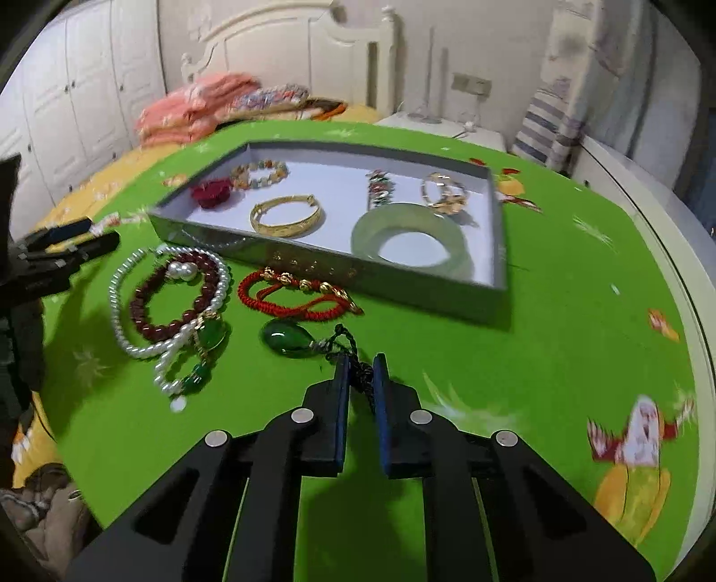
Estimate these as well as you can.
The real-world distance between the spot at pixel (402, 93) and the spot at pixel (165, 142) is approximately 127.5 cm.
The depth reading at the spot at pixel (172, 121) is 95.5 cm.
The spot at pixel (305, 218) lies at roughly 20.4 cm from the camera.
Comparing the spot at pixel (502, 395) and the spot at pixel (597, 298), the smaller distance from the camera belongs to the spot at pixel (502, 395).
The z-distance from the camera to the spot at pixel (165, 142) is 105.9 cm.
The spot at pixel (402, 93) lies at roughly 104.6 cm from the camera.
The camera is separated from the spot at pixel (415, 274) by 14.3 cm.
